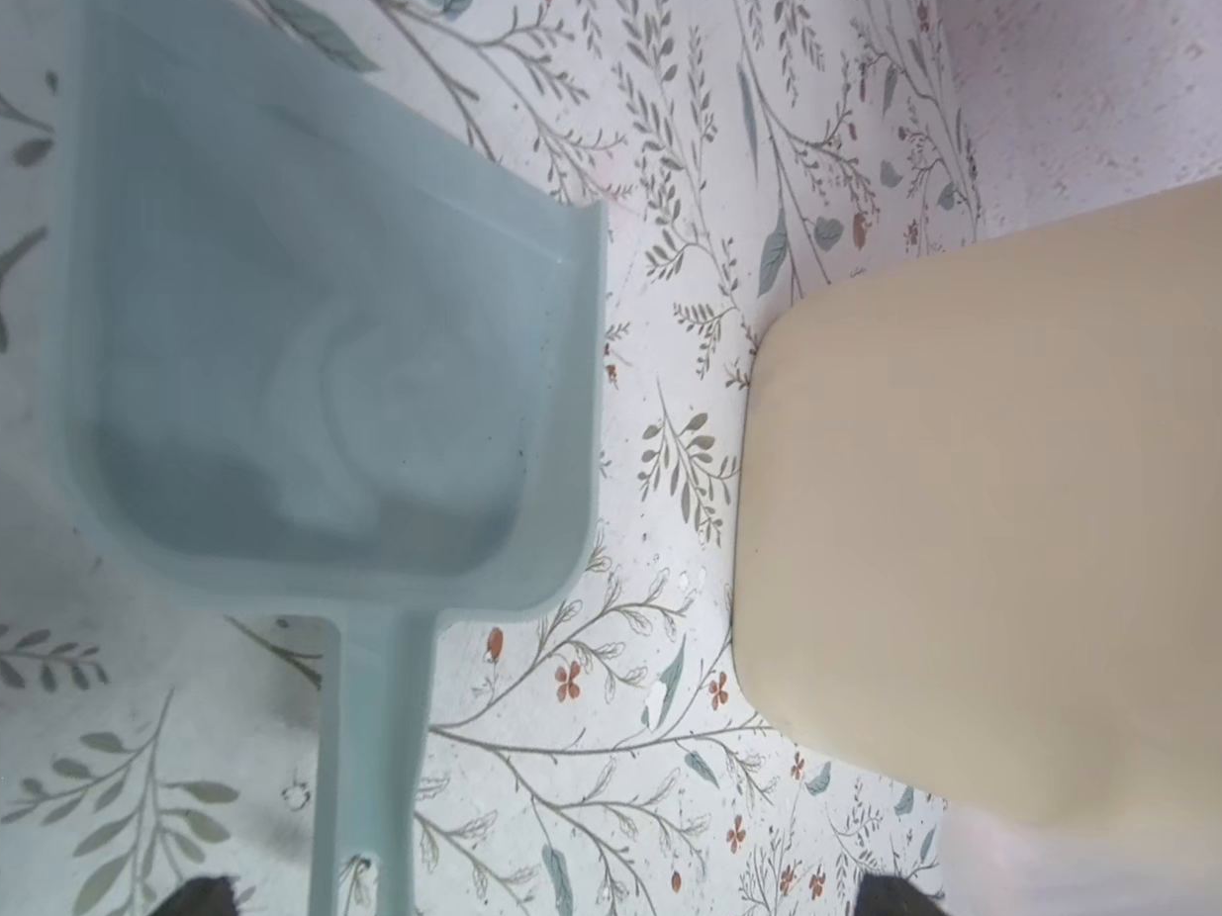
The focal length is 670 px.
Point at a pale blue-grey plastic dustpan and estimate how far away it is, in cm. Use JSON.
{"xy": [329, 347], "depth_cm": 15.1}
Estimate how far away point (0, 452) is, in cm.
11.3
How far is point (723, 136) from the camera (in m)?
0.250
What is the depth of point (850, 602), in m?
0.228
